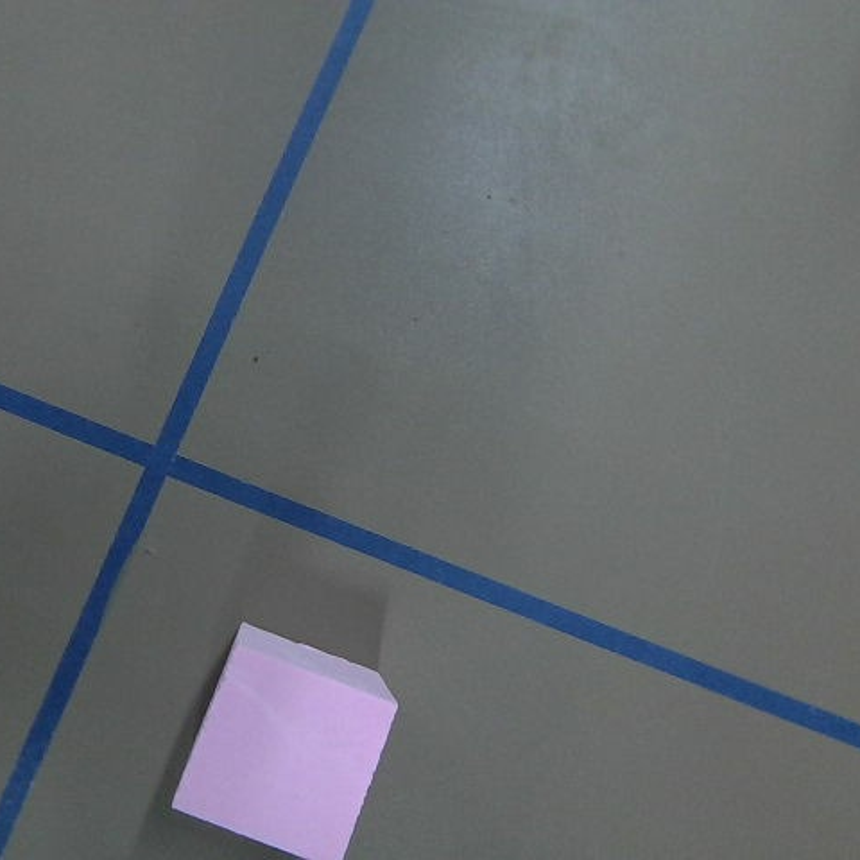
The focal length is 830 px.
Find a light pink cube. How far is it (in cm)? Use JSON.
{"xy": [298, 721], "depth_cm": 29.3}
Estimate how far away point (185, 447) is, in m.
0.36
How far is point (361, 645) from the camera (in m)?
0.35
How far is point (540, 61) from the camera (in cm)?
38.5
